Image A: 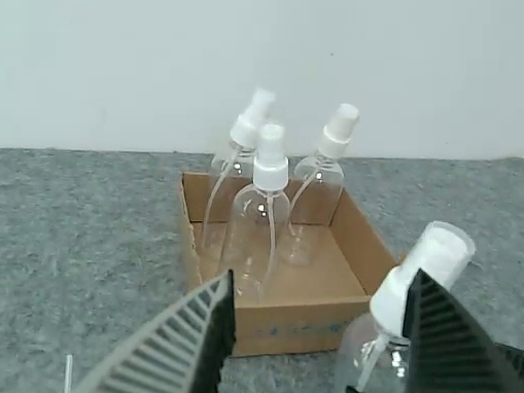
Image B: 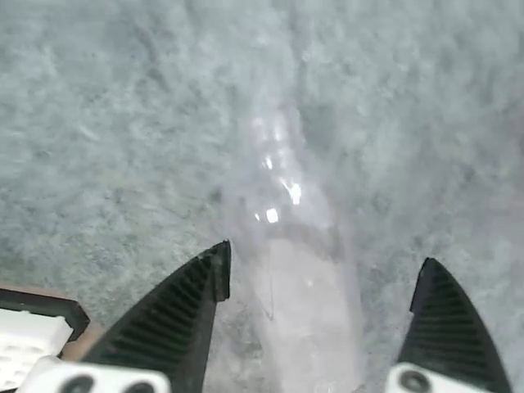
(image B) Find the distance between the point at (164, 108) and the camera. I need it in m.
0.137
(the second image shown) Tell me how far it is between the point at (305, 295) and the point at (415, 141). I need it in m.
0.083
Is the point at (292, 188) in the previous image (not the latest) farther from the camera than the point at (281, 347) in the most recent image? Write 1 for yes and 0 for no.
1
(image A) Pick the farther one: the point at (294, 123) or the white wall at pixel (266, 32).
point at (294, 123)
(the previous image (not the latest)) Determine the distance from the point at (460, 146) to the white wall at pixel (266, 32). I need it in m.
0.374
